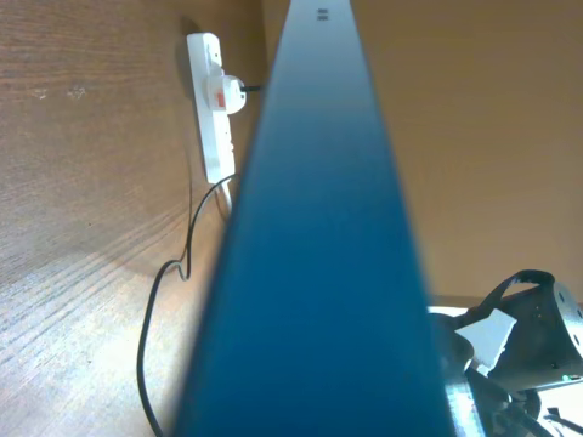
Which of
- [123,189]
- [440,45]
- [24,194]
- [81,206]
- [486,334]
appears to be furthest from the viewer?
[440,45]

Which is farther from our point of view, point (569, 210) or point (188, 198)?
point (569, 210)

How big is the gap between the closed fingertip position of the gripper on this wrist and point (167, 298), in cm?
41.7

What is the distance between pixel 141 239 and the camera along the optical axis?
432 mm

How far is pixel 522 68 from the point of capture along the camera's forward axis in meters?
0.775

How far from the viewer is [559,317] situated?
0.211m

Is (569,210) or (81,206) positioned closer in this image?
(81,206)

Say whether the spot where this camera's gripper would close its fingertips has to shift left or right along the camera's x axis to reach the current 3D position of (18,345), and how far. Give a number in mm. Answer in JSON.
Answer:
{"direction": "left", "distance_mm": 198}

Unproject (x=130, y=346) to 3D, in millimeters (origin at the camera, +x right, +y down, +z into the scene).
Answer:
(-163, 131, 412)

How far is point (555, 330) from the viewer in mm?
210

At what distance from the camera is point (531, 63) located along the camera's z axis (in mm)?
770

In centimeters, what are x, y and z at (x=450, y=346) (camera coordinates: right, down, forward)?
(6.7, 5.4, 16.2)

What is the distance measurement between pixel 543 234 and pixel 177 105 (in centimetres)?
82.9

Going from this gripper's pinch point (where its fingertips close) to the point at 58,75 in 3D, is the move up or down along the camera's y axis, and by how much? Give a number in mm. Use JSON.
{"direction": "up", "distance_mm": 148}

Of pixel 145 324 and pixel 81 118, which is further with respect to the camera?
pixel 145 324

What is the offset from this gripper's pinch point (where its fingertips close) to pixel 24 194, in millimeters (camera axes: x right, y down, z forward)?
(-198, -51, 202)

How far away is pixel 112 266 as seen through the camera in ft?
1.269

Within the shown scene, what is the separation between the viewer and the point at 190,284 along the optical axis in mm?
535

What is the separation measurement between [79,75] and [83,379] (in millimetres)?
260

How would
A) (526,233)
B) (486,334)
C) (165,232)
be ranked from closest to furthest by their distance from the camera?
(486,334) < (165,232) < (526,233)

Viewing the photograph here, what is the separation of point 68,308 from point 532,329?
0.342 m

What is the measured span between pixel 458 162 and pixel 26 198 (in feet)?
2.642

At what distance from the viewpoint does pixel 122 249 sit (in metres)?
0.401

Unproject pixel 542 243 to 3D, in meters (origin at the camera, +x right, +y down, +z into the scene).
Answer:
(0.584, 0.058, 0.875)

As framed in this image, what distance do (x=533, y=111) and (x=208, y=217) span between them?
0.702m

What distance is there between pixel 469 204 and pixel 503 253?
149mm

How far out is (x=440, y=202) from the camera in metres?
0.895
